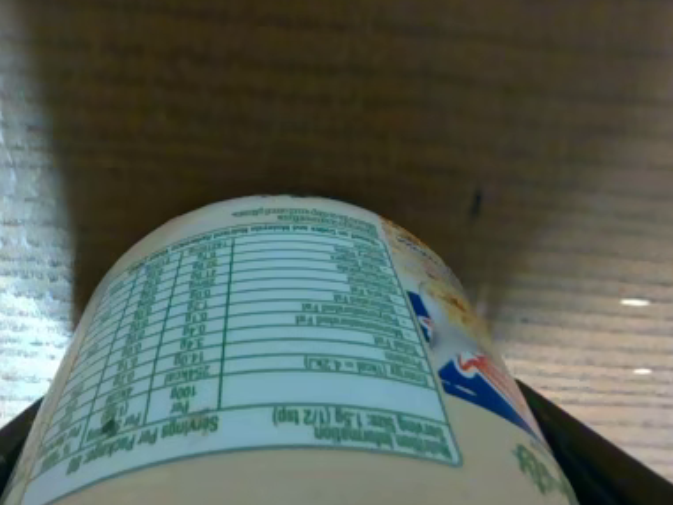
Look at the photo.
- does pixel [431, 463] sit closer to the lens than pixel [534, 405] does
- Yes.
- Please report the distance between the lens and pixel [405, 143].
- I'd say 87 mm.
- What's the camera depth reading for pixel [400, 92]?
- The depth is 83 mm.
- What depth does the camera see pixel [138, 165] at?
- Around 83 mm.
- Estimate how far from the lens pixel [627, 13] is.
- About 82 mm.
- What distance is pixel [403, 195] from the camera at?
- About 92 mm from the camera.
